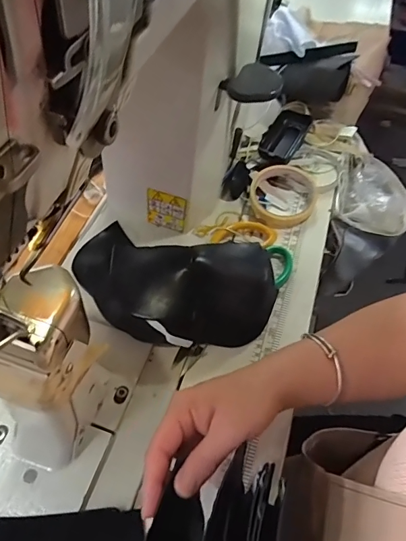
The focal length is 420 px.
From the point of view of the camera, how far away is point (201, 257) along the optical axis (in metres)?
0.414

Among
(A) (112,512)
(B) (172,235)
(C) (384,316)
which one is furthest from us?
(B) (172,235)

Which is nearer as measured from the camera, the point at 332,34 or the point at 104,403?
the point at 104,403

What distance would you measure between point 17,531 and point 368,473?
1.003ft

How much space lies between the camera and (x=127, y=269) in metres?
0.419

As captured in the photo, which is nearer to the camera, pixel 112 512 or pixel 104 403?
pixel 112 512

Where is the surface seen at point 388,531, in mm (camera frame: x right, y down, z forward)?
(109, 154, 249)

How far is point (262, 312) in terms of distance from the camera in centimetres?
44.2

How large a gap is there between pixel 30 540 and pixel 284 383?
23.1cm

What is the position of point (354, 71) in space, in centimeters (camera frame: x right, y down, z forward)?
(26.4, -34.8, 73.7)

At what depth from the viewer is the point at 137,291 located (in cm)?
40.7

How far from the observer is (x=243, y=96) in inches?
14.64

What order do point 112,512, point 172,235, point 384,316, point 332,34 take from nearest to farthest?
point 112,512 → point 384,316 → point 172,235 → point 332,34

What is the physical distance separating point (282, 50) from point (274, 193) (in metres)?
0.255

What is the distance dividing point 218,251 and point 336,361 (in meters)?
0.156

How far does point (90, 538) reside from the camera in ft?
1.083

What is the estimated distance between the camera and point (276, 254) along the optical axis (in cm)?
51.5

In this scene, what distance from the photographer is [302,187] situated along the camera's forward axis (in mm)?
581

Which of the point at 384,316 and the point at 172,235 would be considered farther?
the point at 172,235

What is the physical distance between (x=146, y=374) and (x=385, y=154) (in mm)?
1651

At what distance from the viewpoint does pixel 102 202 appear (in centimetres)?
53.2

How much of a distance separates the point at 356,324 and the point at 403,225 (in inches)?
10.39

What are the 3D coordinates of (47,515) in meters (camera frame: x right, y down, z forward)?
(-0.123, 0.194, 0.335)
